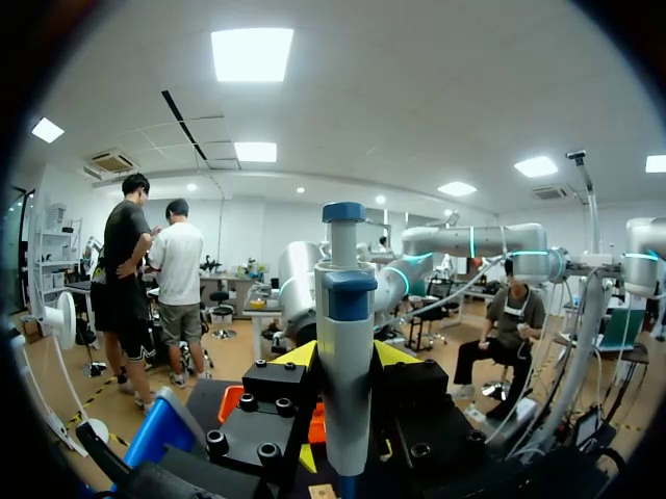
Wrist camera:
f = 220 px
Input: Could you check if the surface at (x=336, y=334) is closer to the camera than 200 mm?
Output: yes
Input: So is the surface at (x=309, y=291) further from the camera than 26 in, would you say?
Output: no
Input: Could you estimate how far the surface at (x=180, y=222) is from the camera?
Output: roughly 135.7 cm
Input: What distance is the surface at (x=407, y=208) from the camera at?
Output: roughly 559.3 cm
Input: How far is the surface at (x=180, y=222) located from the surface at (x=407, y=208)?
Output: roughly 528.2 cm
